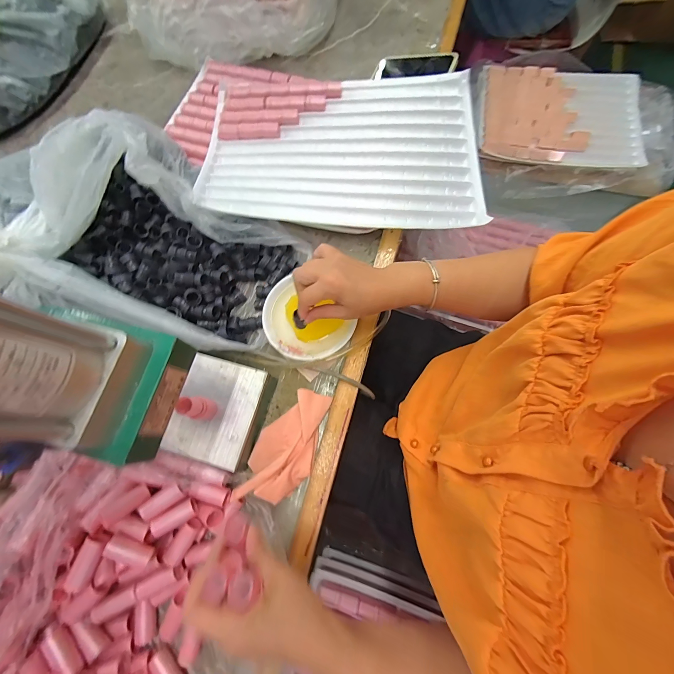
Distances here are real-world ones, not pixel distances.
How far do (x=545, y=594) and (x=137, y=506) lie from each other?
39.1 centimetres

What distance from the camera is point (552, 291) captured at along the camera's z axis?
1.017 feet

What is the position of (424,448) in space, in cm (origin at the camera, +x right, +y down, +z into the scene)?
(11.2, 14.2, 38.5)

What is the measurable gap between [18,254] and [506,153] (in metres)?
0.984

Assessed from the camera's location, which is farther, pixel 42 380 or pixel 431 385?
pixel 431 385

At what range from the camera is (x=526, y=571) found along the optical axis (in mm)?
193

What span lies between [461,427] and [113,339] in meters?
0.328

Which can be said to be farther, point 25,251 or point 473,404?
point 25,251

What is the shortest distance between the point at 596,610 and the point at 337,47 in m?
0.908

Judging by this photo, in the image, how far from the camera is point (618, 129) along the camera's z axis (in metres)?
0.770

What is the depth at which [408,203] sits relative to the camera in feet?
1.551

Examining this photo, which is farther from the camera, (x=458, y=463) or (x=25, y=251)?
(x=25, y=251)

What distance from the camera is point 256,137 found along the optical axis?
0.515m

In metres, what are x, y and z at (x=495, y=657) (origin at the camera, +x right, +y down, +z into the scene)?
(0.098, 0.199, 0.188)

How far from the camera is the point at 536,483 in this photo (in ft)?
0.697

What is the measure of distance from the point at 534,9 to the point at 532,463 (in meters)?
1.265

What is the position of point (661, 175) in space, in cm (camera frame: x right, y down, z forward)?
(78.8, -39.1, 73.3)

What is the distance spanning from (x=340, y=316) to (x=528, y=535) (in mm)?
261

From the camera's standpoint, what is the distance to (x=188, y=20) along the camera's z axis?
22.62 inches

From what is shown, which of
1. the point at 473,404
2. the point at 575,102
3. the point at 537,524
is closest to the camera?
the point at 537,524

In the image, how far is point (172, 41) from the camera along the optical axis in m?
0.587

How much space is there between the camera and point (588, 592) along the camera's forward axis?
162 mm

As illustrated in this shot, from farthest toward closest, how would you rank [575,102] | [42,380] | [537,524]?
[575,102], [537,524], [42,380]
